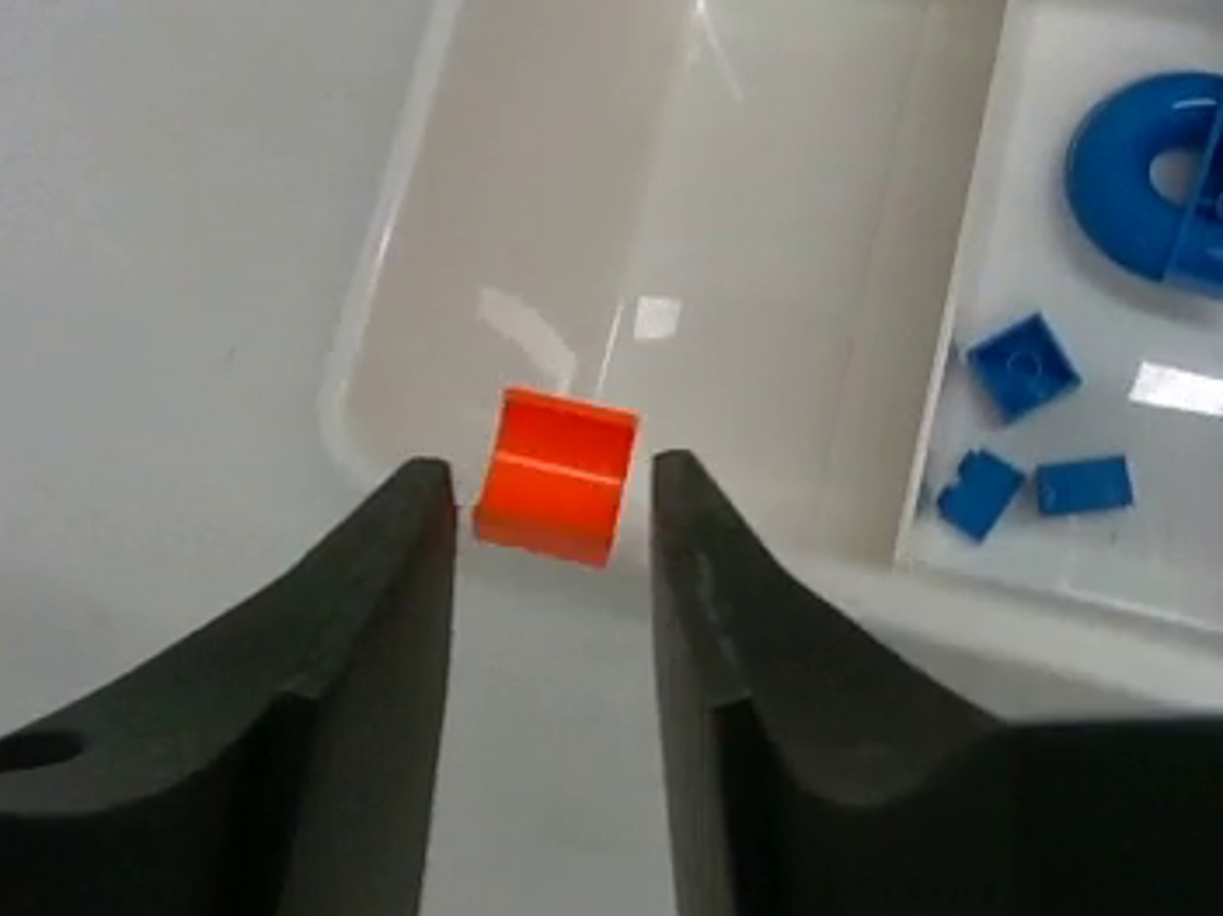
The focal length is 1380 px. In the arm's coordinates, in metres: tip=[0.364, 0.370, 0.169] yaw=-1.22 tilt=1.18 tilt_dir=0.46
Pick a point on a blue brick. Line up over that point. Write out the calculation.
Blue brick: at (984, 489)
Where the gripper would land: (555, 486)
Offset right in the image ≈ 0.045 m
Offset up in the image ≈ 0.016 m
Image right, in the arm's axes = (cos(yaw), sin(yaw)) = (cos(-1.22), sin(-1.22)) = (0.344, -0.939)
Image up, in the arm's axes = (-sin(yaw), cos(yaw)) = (0.939, 0.344)
Move = offset right · image right + offset up · image up = 0.045 · (0.344, -0.939) + 0.016 · (0.939, 0.344) = (0.031, -0.037) m
Target = tip + move = (0.364, 0.370) + (0.031, -0.037) = (0.395, 0.333) m
Distance to move = √(0.031² + (-0.037)²) = 0.048 m
Lined up to begin with (within 0.02 m)? 0.048 ≥ 0.02, so no
